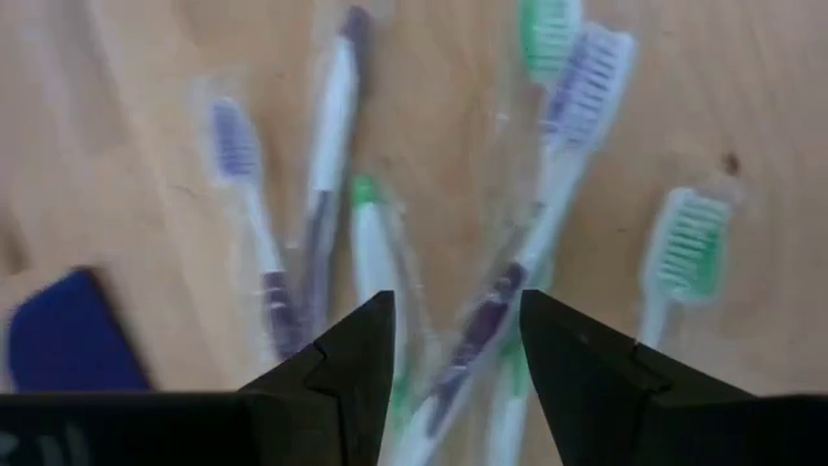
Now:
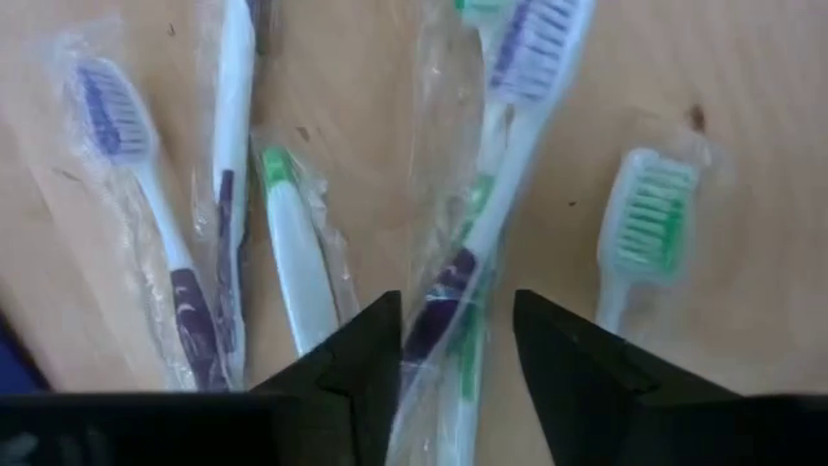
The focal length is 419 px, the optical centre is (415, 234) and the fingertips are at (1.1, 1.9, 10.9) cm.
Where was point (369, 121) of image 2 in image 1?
[445, 154]
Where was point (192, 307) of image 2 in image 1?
[283, 306]
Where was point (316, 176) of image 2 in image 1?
[397, 199]
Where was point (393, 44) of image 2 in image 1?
[470, 91]
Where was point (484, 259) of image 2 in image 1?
[532, 273]
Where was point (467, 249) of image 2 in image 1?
[517, 263]
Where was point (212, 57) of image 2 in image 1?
[319, 99]
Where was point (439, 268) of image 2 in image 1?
[491, 280]
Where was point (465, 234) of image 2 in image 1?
[516, 252]
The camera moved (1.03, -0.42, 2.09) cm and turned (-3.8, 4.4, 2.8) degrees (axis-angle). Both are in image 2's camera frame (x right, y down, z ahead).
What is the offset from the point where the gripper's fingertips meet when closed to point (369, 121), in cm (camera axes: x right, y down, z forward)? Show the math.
Same point in image 1: (445, 154)
Lens distortion: small
Without the rotation = (445, 154) rotated by (3.8, -4.4, -2.8) degrees = (408, 124)
Disparity in x = 408 - 369 = 39 px
Pixels from centre = 408 - 415 = -7 px
Depth = (focal length · move right - pixels from centre · move ahead) / disparity = (419 · 1.03 - (-7) · 2.09) / 39 = (431.57 - (-14.63)) / 39 = 446.2 / 39 = 11.4 cm
Right of the camera = (x - centre x) · depth / focal length = (369 - 415) · 11.4 / 419 = -1.3 cm
Down from the camera = (y - centre y) · depth / focal length = (121 - 234) · 11.4 / 419 = -3.1 cm
From the fingertips = (right, down, depth) - fingertips = (-1.3, -3.1, 11.4) - (1.1, 1.9, 10.9) = (-2.4, -5.0, 0.5) cm
Would closing now pinch that exact spot? no
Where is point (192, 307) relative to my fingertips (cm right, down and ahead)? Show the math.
Same point in image 1: (283, 306)
Lens distortion: small
Without the rotation = (283, 306) rotated by (3.8, -4.4, -2.8) degrees = (251, 286)
Disparity in x = 251 - 192 = 59 px
Pixels from centre = 251 - 415 = -164 px
Depth = (focal length · move right - pixels from centre · move ahead) / disparity = (419 · 1.03 - (-164) · 2.09) / 59 = (431.57 - (-342.76)) / 59 = 774.33 / 59 = 13.1 cm
Right of the camera = (x - centre x) · depth / focal length = (192 - 415) · 13.1 / 419 = -7.0 cm
Down from the camera = (y - centre y) · depth / focal length = (307 - 234) · 13.1 / 419 = 2.3 cm
From the fingertips = (right, down, depth) - fingertips = (-7.0, 2.3, 13.1) - (1.1, 1.9, 10.9) = (-8.1, 0.4, 2.2) cm
Would closing now pinch that exact spot? no
